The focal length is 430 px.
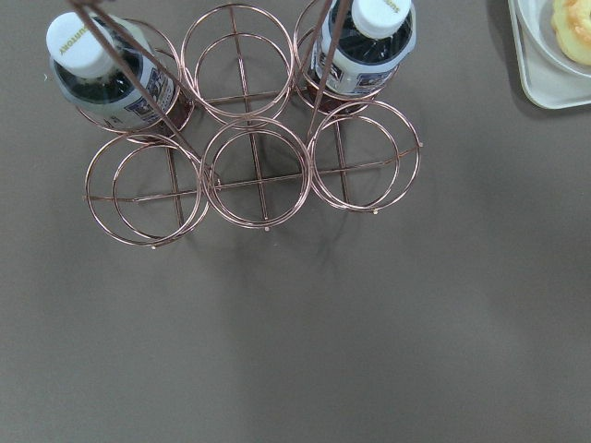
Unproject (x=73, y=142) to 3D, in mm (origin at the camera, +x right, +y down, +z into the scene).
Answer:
(-225, -83, 435)

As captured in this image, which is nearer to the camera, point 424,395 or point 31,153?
point 31,153

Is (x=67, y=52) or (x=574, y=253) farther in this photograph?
(x=574, y=253)

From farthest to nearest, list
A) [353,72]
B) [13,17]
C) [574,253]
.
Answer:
[574,253] > [13,17] > [353,72]

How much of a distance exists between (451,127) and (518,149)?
7.8cm

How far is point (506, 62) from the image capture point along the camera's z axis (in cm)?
45.9

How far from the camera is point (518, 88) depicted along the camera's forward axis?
461 millimetres

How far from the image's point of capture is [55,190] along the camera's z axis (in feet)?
1.43

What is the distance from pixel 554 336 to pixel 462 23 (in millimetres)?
354

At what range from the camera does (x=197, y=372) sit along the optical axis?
0.45 m

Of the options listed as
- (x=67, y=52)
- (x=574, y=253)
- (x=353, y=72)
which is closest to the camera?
(x=67, y=52)

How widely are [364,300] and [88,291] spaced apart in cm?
28.6

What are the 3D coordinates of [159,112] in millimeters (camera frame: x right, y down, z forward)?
(-98, -80, 308)

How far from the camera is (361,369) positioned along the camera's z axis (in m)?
0.46

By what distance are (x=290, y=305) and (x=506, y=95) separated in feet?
1.06

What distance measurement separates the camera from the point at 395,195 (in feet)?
1.50

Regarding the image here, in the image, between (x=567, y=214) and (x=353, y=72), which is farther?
(x=567, y=214)

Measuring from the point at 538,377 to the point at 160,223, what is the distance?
1.449 ft

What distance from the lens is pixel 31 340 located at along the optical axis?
0.44 m

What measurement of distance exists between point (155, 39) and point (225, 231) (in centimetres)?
20.9

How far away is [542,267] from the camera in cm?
46.8

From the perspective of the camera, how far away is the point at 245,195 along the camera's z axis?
0.45 meters

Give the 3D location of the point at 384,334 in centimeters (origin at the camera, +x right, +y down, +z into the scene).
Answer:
(9.5, 11.8, 45.9)
